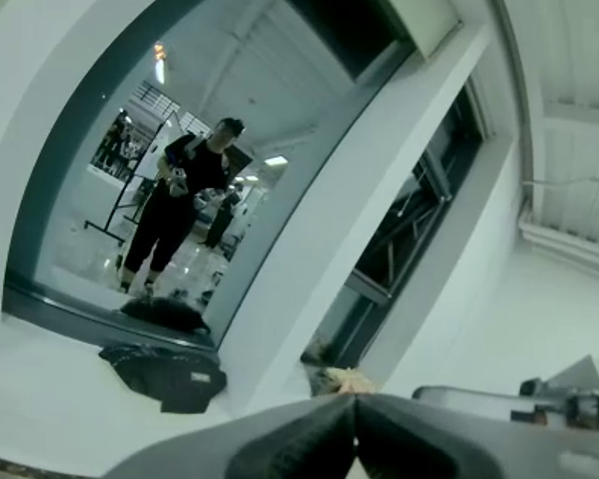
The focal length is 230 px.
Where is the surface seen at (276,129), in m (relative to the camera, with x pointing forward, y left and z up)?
(4.034, 0.438, 1.950)

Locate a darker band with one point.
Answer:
[348, 5]

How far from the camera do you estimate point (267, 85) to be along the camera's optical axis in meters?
3.085

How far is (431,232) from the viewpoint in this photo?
1261mm

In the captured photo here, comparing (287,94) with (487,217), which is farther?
(287,94)

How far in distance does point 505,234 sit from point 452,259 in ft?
3.366

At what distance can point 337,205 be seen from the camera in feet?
2.407

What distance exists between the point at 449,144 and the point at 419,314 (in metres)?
1.324

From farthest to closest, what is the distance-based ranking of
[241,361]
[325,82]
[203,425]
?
[325,82] → [241,361] → [203,425]

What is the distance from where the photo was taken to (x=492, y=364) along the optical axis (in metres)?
1.531

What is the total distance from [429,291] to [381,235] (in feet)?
1.714

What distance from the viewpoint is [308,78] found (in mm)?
2610

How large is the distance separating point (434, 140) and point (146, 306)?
1.911 m

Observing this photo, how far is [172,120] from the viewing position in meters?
2.500

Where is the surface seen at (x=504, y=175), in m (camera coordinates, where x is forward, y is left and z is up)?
(1.164, -1.326, 0.505)

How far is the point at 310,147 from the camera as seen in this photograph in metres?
1.133

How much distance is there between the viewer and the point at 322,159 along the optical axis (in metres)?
0.971

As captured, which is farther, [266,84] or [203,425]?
[266,84]
